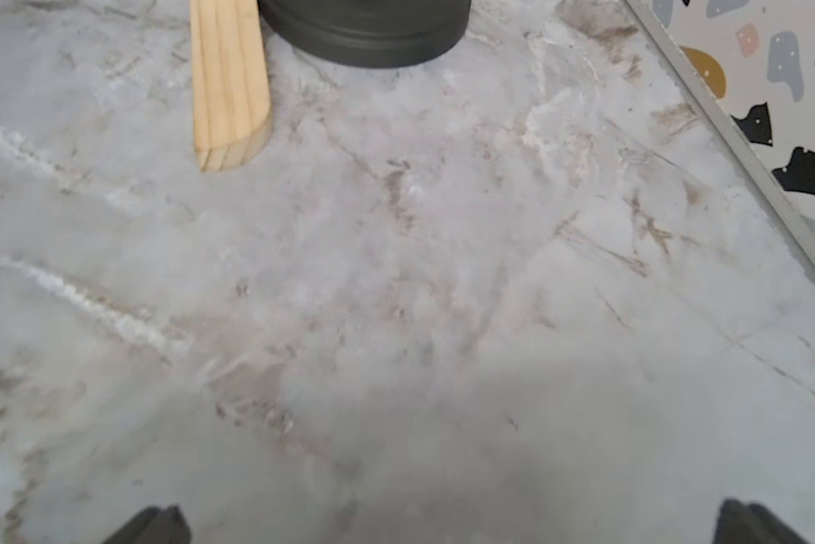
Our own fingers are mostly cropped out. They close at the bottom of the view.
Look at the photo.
Looking at this frame, how far are the fingertips from the black round-based stand at [364, 4], in metres? Just the number.

0.223

